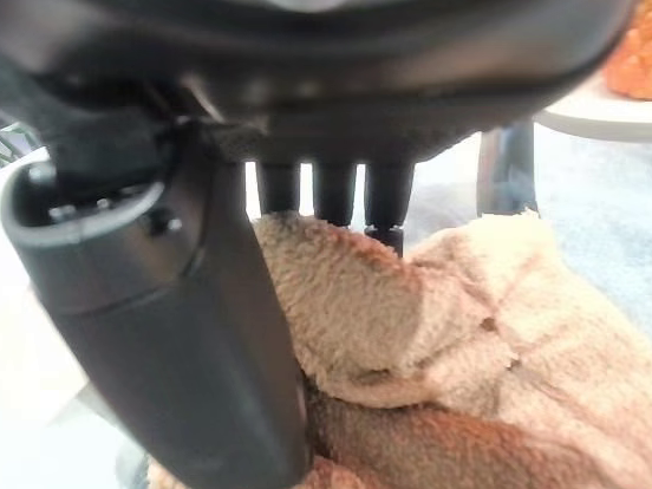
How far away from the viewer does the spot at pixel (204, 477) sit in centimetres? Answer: 6.8cm
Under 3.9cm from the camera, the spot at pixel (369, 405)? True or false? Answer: false
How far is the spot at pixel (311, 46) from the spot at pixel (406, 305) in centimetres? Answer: 5.5cm
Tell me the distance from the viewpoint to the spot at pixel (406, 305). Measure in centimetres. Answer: 8.0cm
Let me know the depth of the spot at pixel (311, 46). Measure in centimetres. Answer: 4.6cm
